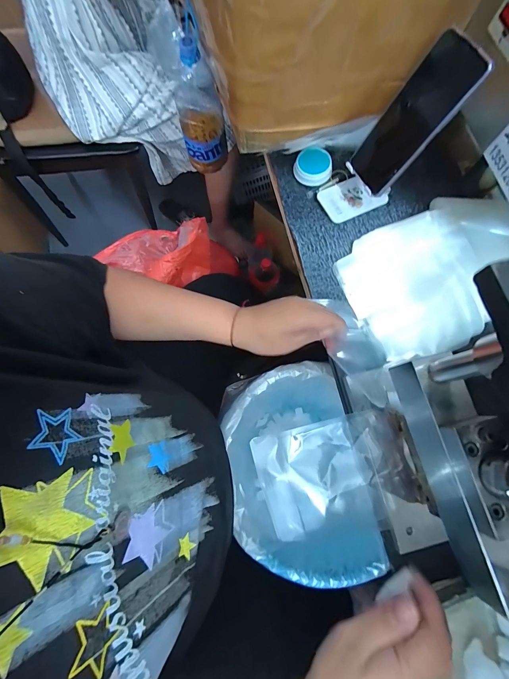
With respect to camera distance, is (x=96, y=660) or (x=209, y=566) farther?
(x=209, y=566)

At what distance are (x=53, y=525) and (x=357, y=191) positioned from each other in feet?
1.86

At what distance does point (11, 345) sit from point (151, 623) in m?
0.28

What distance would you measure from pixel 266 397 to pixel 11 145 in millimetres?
1036

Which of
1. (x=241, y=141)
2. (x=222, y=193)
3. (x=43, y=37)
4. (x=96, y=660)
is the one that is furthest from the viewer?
(x=222, y=193)

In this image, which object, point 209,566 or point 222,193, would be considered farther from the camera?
point 222,193

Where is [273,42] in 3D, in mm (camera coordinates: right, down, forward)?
(24, -375, 358)

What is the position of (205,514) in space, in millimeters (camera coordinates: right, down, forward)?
(-64, 229, 371)

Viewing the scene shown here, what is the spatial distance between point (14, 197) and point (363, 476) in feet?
4.20

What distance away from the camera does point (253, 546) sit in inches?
19.19

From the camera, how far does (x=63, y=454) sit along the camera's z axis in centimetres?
24.3

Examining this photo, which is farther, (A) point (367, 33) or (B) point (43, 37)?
(B) point (43, 37)

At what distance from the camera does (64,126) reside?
82.7 cm

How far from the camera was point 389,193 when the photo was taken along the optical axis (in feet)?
1.57

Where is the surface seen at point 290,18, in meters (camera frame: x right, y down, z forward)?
(0.042, -0.383, 0.338)

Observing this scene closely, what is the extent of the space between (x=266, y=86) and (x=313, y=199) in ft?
0.54

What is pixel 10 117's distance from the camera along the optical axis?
0.86 m

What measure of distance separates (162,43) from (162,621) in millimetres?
1373

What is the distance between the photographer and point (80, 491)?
0.24 metres

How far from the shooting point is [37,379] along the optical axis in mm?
241

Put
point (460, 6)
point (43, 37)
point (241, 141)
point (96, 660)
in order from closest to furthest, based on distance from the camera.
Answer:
point (96, 660) < point (460, 6) < point (241, 141) < point (43, 37)

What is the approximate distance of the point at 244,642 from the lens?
1.362 feet

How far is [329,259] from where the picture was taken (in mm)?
448
